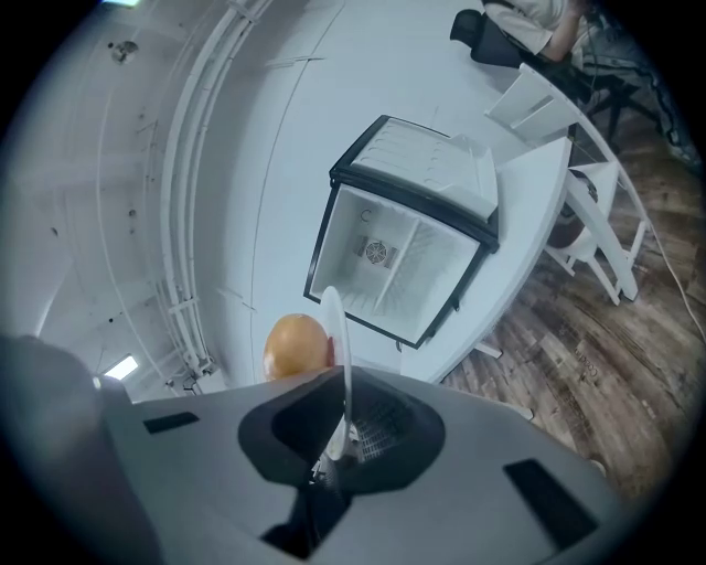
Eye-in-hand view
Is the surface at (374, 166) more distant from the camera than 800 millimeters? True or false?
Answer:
False
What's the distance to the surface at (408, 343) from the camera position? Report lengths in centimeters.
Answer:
54.1 centimeters from the camera.
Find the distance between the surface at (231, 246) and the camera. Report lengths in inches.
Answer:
Its depth is about 58.6 inches.
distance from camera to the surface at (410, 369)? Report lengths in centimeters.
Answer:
About 56.3 centimeters.
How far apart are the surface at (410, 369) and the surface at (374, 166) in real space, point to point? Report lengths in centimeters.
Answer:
My estimate is 67.1 centimeters.
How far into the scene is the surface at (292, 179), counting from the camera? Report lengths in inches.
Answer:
44.3 inches, roughly.
